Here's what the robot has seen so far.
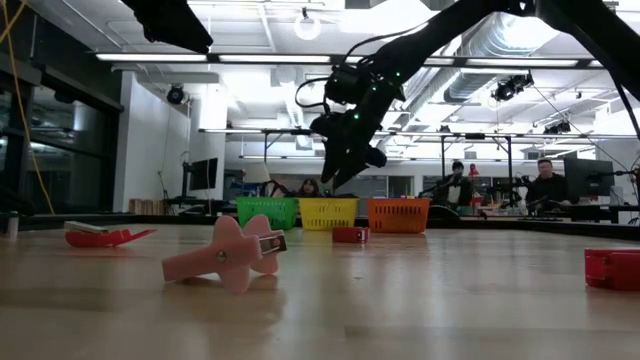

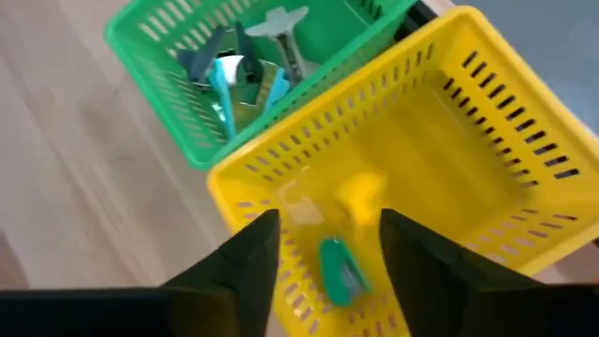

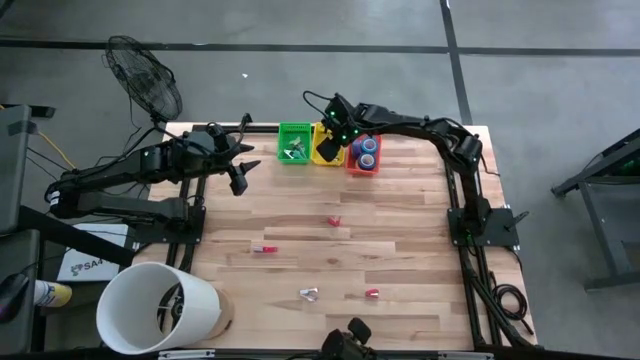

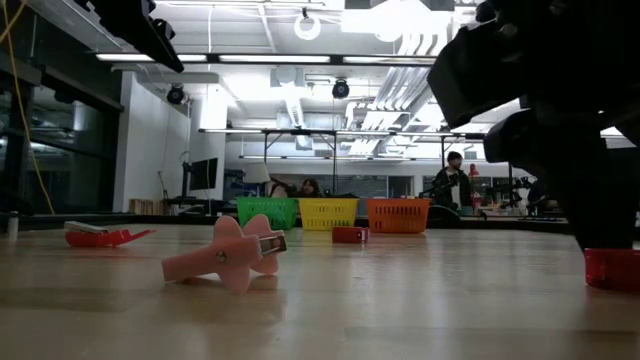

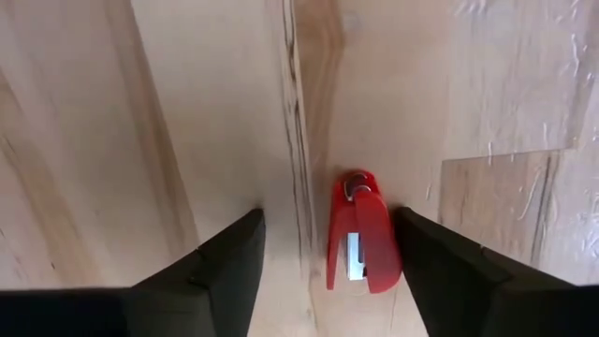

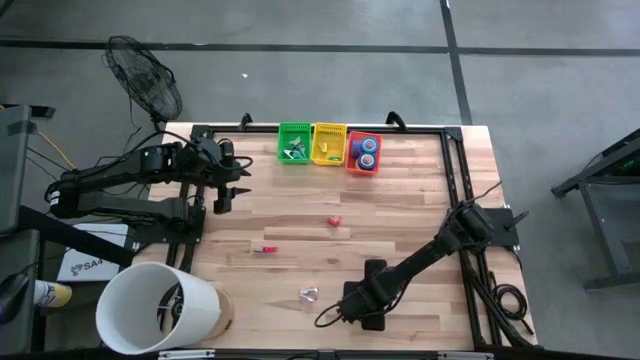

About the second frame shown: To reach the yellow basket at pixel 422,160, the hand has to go right.
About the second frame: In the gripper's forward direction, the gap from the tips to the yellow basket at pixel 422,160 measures eight centimetres.
